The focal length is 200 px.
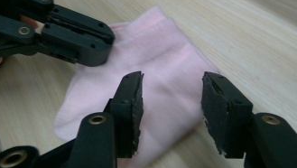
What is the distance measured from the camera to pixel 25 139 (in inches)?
5.85

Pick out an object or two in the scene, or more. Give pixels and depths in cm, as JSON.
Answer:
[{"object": "sock", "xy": [164, 58], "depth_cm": 13.0}]

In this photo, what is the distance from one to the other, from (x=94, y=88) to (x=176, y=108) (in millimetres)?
53

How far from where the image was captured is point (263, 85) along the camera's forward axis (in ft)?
0.389

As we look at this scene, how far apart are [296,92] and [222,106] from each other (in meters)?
0.073

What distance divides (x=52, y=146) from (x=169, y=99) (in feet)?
0.275

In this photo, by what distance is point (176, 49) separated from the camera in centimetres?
13.3

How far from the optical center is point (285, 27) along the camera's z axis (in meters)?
0.129

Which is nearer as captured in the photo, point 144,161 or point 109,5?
point 144,161

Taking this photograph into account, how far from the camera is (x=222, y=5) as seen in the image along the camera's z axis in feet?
0.492

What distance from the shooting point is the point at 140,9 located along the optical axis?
17.2cm

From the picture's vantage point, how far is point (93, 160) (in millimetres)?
50

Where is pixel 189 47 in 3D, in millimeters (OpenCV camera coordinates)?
(29, -26, 136)

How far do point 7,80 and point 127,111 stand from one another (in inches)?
6.35

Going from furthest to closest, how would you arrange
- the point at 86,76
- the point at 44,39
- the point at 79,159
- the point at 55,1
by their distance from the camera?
the point at 55,1 > the point at 86,76 > the point at 44,39 > the point at 79,159

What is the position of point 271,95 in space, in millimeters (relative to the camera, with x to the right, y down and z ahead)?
(74, 7, 115)

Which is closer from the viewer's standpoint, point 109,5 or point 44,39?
point 44,39

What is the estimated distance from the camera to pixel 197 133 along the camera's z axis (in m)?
0.119
